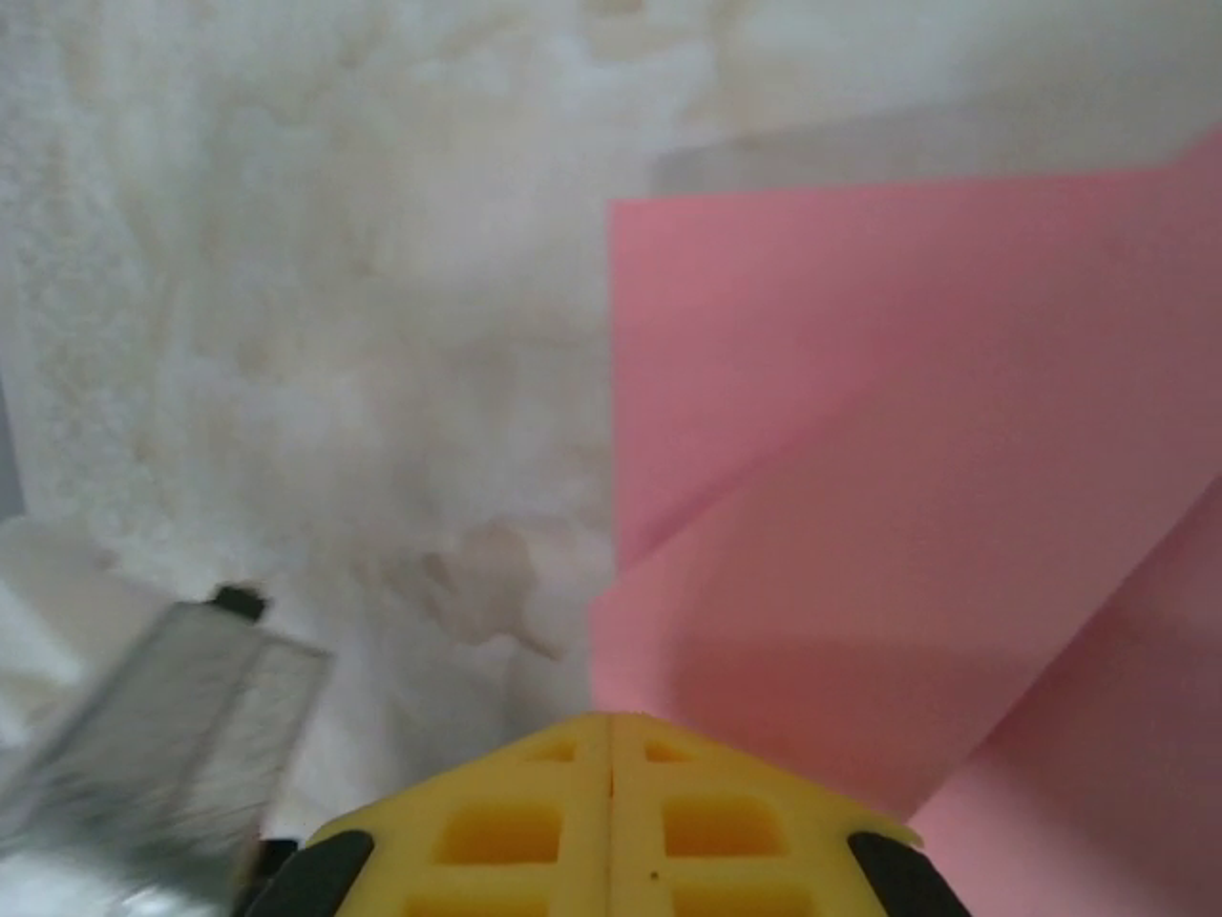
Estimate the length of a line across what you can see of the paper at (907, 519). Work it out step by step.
True size: about 7.9 cm
Edge pixels: (907, 188), (907, 812)
Size in pixels = 812 - 188 = 624 px
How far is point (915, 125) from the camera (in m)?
0.087
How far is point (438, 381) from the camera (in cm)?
15.8
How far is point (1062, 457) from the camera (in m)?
0.080
